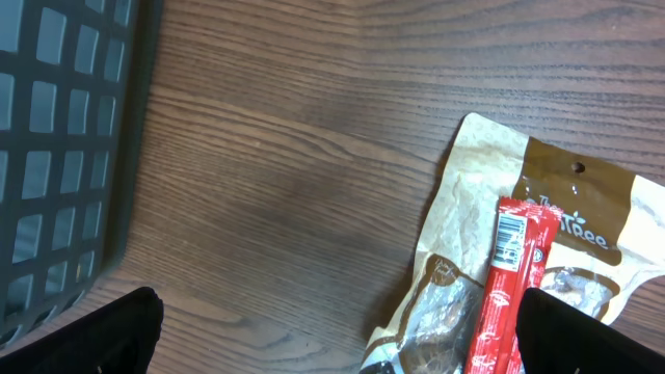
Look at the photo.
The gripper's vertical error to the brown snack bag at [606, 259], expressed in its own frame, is 5.7 centimeters down.
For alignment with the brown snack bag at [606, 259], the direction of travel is right.
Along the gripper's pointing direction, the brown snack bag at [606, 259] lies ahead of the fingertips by 9.5 centimeters.
